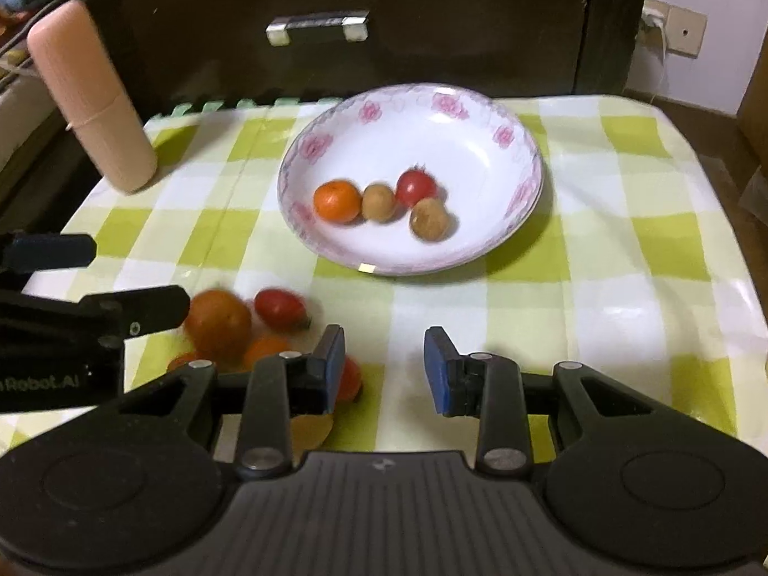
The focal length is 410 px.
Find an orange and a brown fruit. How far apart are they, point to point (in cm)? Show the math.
Orange: pixel (337, 199), depth ≈ 26.9 cm
Brown fruit: pixel (430, 219), depth ≈ 25.2 cm
Offset across the image ≈ 6.0 cm
Depth offset = 26.9 - 25.2 = 1.7 cm
Straight-line distance = √(offset across the image² + depth offset²) = √(6.0² + 1.7²) = 6.2 cm
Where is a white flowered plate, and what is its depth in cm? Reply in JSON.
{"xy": [476, 149], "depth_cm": 31.0}
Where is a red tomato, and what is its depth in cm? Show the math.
Position in the image: (414, 184)
Opposite edges: (395, 195), (432, 178)
Size in pixels = √((432 - 395)² + (195 - 178)²) = 41 px
Actual size ≈ 2.7 cm
Distance = focal length · actual size / size in pixels = 410 · 2.7 / 41 = 27.0 cm
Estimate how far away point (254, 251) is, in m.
0.289
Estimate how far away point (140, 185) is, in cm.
34.2
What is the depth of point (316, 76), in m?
0.372
